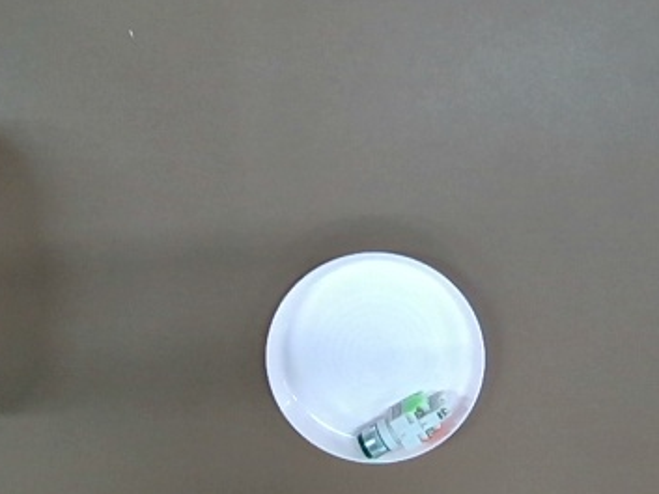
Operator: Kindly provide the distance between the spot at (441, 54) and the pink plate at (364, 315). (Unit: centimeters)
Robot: 22.6 cm
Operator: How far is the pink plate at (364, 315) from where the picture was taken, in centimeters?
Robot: 61.7 cm
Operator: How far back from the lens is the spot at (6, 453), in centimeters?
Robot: 67.1 cm
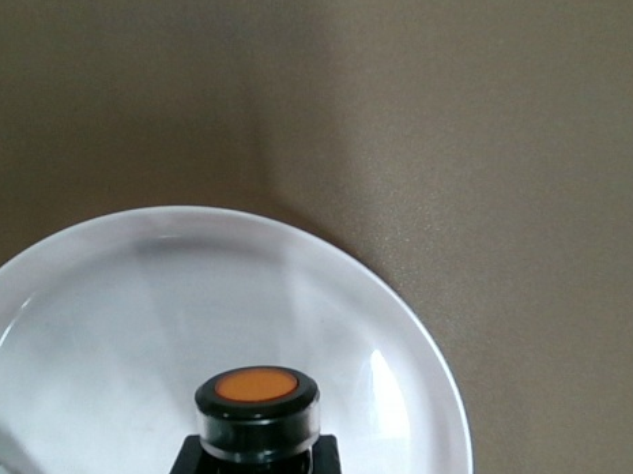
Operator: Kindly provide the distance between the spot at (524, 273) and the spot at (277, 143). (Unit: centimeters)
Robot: 9.5 cm
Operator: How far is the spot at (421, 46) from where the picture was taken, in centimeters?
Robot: 17.3 cm
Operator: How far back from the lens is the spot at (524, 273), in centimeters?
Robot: 18.3 cm
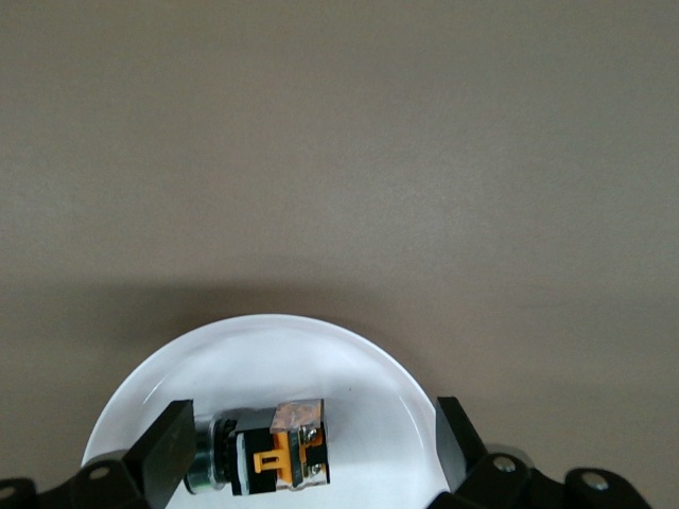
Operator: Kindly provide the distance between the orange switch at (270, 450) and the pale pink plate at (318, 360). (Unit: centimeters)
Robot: 4.9 cm
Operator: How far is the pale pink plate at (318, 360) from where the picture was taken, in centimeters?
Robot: 21.3 cm
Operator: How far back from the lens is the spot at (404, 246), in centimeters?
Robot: 22.2 cm
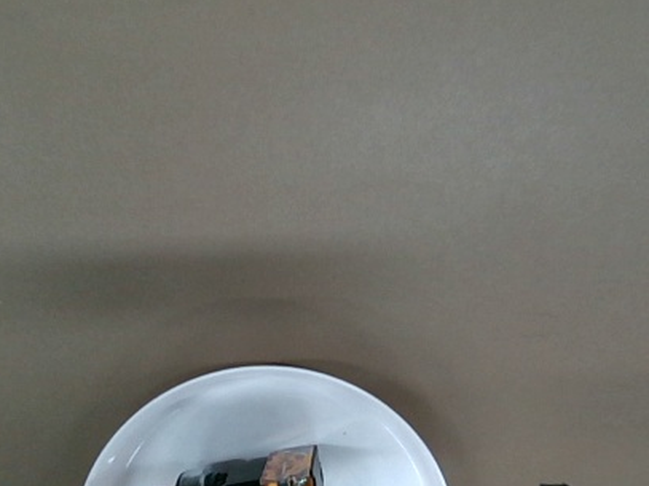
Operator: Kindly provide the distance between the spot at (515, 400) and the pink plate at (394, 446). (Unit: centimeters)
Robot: 6.7 cm
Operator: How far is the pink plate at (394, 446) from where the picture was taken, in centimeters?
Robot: 30.4 cm
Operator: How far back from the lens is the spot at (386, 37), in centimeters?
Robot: 29.6 cm
